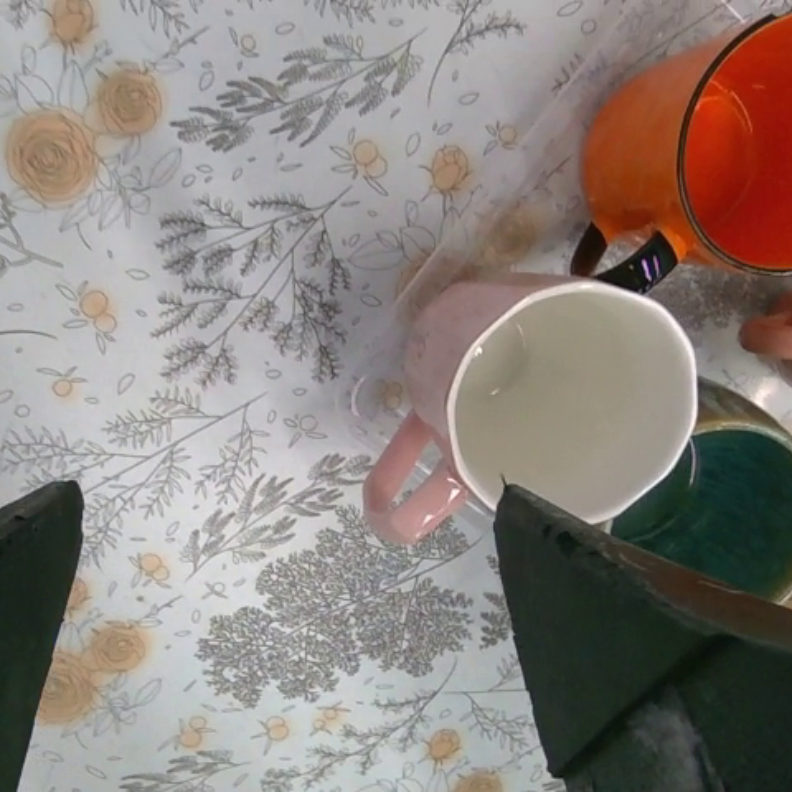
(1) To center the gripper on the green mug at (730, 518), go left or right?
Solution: right
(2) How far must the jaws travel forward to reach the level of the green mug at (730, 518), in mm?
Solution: 81
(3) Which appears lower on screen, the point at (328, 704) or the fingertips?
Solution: the point at (328, 704)
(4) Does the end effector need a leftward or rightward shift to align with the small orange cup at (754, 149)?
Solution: right
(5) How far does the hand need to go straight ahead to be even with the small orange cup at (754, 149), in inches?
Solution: 7.9
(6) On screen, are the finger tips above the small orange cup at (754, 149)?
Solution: no
